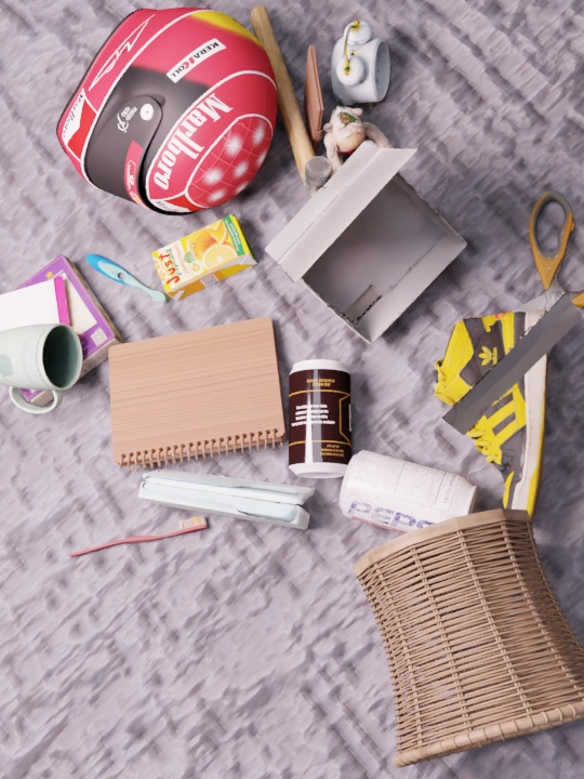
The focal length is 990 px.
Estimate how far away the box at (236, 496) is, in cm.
116.0
